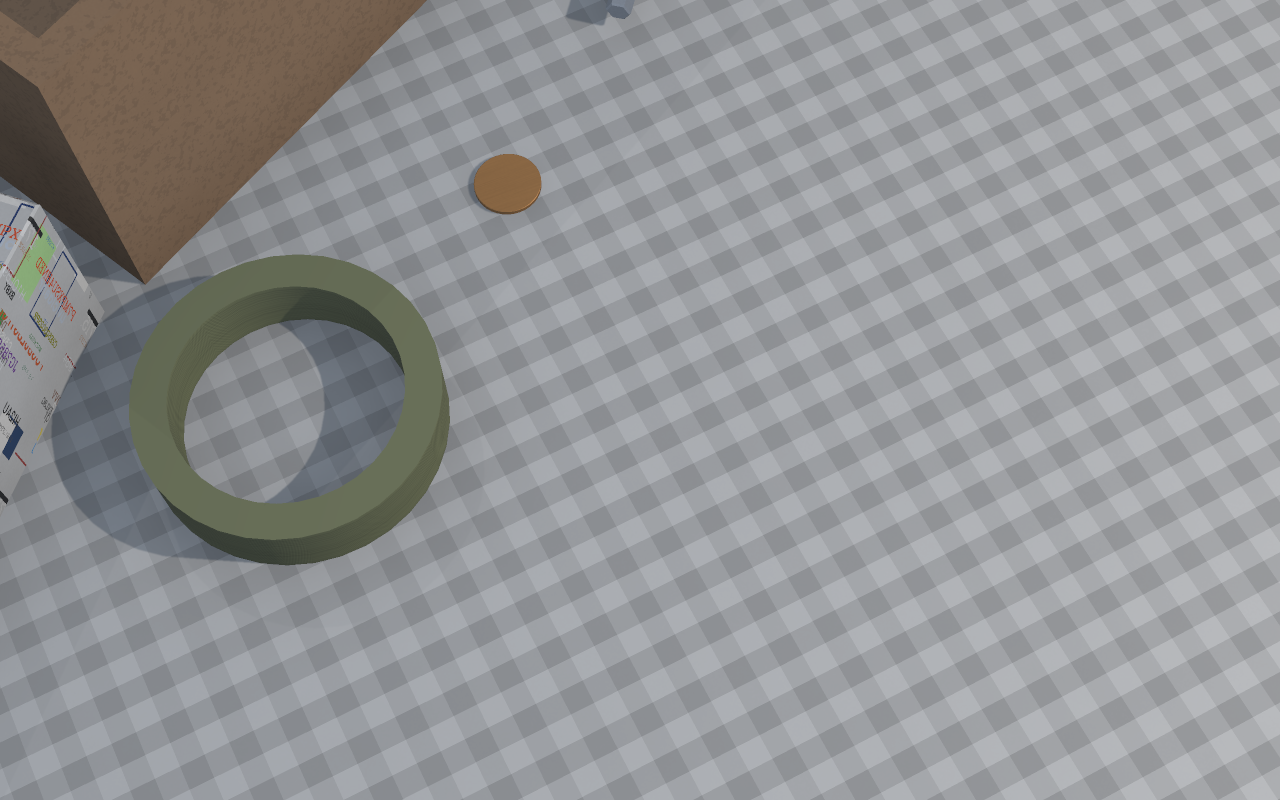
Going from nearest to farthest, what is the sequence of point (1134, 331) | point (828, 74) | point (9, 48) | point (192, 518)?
point (9, 48) → point (192, 518) → point (1134, 331) → point (828, 74)

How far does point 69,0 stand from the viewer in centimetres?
67.4

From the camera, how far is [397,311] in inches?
23.52

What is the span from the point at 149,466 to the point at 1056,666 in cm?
29.0

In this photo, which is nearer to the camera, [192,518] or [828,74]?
[192,518]

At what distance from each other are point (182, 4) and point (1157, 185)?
1.094ft

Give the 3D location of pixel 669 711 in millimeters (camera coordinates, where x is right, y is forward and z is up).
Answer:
(9, 567, -96)

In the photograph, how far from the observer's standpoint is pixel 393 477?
0.574 m

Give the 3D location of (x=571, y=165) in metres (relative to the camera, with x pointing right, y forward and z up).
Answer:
(-0.024, 0.647, 0.083)

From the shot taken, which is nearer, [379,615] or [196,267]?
[379,615]

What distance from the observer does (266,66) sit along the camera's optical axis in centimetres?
61.2

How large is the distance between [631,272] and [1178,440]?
19.0 cm

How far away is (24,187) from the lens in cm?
63.5

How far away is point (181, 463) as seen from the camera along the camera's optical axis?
576 mm

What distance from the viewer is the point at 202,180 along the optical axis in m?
0.621

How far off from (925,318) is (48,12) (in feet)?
1.104

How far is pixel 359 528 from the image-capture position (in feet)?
1.888

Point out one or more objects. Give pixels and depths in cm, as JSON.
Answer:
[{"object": "coin", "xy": [507, 184], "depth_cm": 64.2}]
